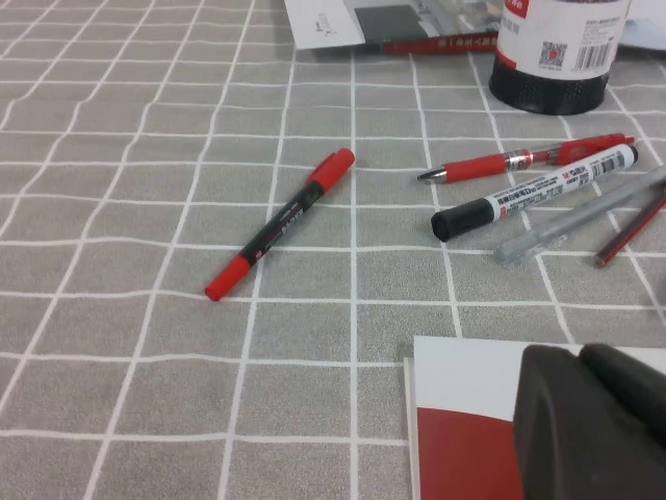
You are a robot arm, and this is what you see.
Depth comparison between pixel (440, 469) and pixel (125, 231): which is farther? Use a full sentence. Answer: Of the two, pixel (440, 469) and pixel (125, 231), the farther is pixel (125, 231).
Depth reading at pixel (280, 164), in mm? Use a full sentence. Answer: The estimated depth of pixel (280, 164) from the camera is 402 mm.
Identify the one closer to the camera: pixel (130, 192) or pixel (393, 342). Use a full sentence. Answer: Of pixel (130, 192) and pixel (393, 342), nearest the camera position is pixel (393, 342).
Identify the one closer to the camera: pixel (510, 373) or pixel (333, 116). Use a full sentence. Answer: Depth-wise, of pixel (510, 373) and pixel (333, 116), the nearer is pixel (510, 373).
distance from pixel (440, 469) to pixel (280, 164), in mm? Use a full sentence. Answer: The straight-line distance between pixel (440, 469) and pixel (280, 164) is 227 mm.
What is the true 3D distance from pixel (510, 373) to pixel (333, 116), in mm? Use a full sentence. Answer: Taking depth into account, pixel (510, 373) and pixel (333, 116) are 244 mm apart.
